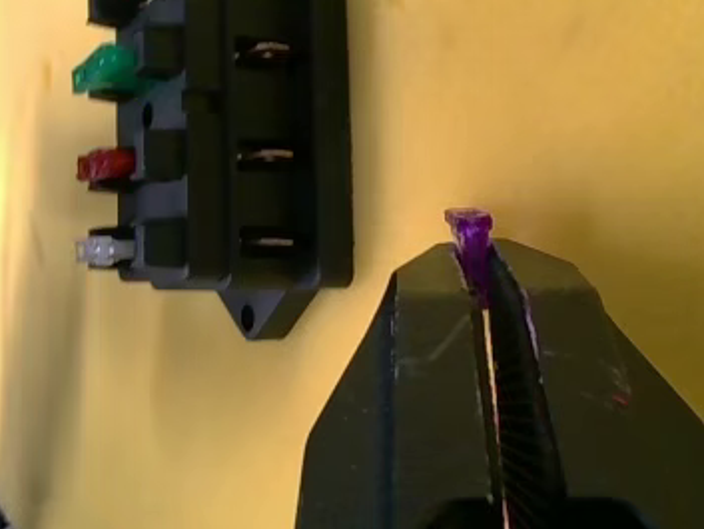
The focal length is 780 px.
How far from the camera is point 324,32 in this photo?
0.137 m

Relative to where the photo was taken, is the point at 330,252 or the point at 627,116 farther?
the point at 330,252

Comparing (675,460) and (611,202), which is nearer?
(675,460)

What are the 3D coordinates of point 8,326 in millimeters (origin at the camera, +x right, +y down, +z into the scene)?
(-141, 25, 336)

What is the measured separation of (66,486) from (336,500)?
0.777 feet

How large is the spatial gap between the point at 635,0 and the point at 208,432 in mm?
133

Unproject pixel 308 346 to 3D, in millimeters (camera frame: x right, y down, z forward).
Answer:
(-8, 15, 151)

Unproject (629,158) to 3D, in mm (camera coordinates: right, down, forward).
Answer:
(34, -13, 93)

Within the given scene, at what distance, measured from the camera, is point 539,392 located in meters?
0.069

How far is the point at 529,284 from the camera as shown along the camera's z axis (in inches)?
3.38

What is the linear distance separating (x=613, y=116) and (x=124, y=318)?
0.163 metres

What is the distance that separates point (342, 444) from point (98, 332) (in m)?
0.190

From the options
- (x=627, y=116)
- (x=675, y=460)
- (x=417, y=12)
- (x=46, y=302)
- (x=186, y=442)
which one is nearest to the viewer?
(x=675, y=460)

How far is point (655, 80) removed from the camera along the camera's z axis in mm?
90

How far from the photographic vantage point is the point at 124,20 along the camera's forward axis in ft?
0.494

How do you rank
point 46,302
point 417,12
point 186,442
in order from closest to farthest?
point 417,12
point 186,442
point 46,302

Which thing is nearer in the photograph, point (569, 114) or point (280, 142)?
point (569, 114)

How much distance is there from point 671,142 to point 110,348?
18.4 centimetres

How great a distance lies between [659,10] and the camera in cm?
8.9

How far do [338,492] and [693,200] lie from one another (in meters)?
0.052

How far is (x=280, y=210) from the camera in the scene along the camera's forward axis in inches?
5.45

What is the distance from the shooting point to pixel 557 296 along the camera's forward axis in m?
0.083

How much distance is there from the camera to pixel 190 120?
133 mm
